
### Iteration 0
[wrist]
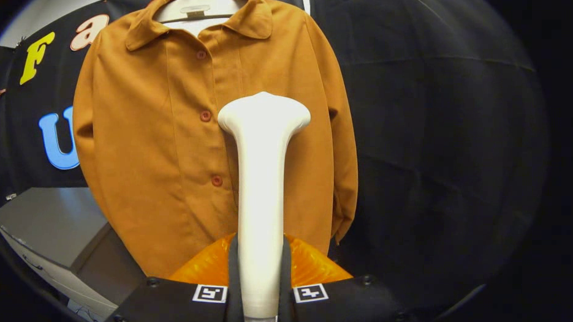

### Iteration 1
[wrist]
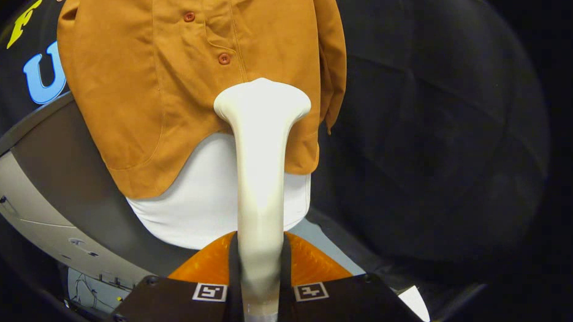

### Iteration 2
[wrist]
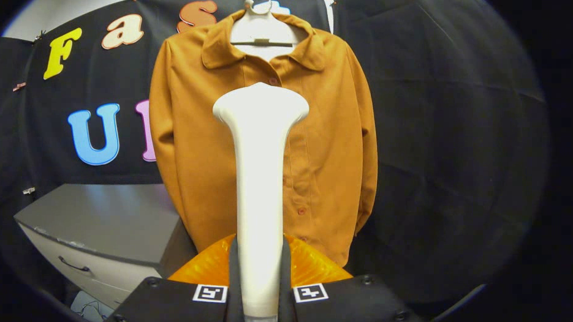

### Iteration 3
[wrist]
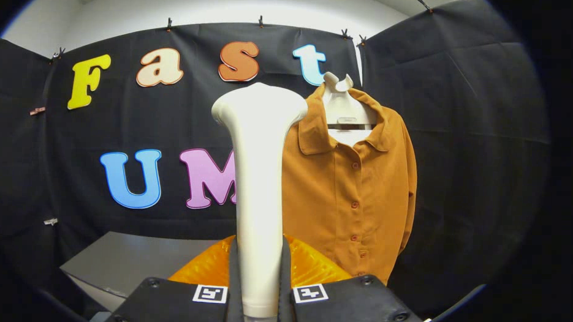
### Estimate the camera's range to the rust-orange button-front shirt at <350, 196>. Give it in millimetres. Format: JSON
{"answer_mm": 410}

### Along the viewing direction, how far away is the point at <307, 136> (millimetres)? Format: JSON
{"answer_mm": 375}

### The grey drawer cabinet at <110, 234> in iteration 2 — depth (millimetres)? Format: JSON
{"answer_mm": 222}

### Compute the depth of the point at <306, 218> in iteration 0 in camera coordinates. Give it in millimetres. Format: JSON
{"answer_mm": 304}

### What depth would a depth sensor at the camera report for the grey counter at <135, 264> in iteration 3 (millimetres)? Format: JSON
{"answer_mm": 318}

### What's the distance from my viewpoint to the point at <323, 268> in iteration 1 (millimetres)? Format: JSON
{"answer_mm": 92}

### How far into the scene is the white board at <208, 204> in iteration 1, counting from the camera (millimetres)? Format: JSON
{"answer_mm": 316}

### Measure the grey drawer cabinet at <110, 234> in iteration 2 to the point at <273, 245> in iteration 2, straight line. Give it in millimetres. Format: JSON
{"answer_mm": 321}

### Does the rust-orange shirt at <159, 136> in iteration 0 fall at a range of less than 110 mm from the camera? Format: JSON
{"answer": false}

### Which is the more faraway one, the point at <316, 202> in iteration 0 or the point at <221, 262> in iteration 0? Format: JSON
{"answer": "point at <316, 202> in iteration 0"}

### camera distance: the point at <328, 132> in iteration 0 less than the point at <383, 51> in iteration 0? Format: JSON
{"answer": true}

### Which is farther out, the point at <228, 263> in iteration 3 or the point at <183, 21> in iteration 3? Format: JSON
{"answer": "point at <183, 21> in iteration 3"}

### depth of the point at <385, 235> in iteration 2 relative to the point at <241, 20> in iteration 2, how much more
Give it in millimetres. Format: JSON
{"answer_mm": 448}

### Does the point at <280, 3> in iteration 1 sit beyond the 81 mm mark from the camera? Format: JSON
{"answer": true}

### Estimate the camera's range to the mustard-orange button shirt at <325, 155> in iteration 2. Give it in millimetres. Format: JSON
{"answer_mm": 377}

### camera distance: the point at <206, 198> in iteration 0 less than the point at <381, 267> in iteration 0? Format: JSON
{"answer": true}

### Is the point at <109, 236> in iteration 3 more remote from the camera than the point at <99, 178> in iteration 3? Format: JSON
{"answer": false}

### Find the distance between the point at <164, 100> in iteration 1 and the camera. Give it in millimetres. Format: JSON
{"answer_mm": 212}

